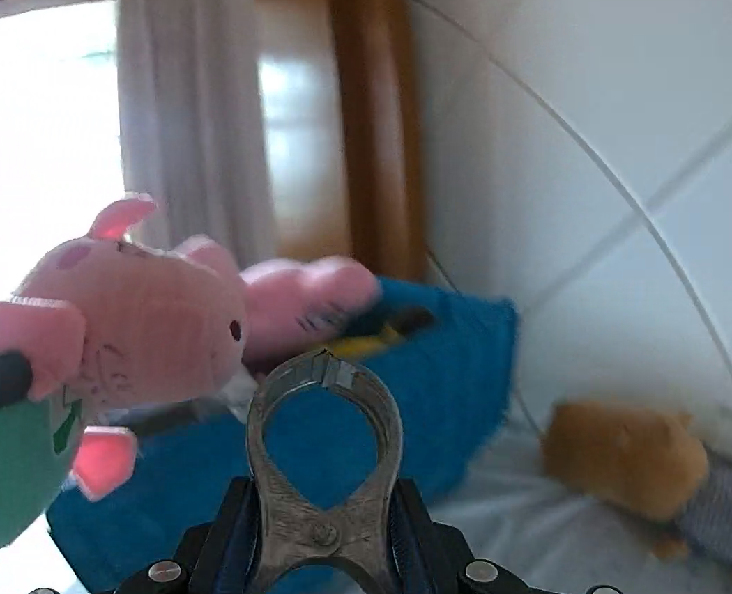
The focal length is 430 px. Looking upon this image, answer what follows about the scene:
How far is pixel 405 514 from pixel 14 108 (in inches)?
72.03

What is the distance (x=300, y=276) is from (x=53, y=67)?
161.1 cm

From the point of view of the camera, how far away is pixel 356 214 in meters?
0.883

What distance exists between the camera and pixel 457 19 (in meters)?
0.712

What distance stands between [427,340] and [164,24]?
4.997 ft

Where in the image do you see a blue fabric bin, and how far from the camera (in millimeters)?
[424, 375], 417 millimeters

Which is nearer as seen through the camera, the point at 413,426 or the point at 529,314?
the point at 413,426

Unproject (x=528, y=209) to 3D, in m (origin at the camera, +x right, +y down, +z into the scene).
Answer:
(0.290, -0.163, 0.723)

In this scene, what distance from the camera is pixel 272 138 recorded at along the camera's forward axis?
98.8 centimetres

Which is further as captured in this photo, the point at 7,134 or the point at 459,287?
the point at 7,134

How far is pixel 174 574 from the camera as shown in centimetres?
6.4

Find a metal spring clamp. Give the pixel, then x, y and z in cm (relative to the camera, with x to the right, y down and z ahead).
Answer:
[326,459], at (-3.2, 13.4, 33.7)

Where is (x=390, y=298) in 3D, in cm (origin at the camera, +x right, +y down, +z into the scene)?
(3.9, 0.2, 70.9)

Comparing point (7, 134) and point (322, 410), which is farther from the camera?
point (7, 134)

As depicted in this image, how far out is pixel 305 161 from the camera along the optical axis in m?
0.915

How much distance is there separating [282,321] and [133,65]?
1.316m

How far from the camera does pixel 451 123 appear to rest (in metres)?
0.798

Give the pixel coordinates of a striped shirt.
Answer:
[731, 514]

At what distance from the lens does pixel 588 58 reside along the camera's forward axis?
22.10 inches

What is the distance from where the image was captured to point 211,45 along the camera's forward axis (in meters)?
1.371
